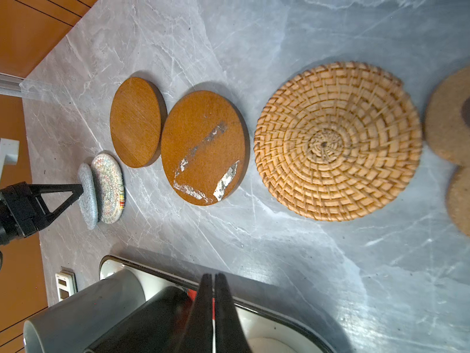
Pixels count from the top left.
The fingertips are 98 millimetres off the counter.
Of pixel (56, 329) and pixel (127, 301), pixel (127, 301) is lower.
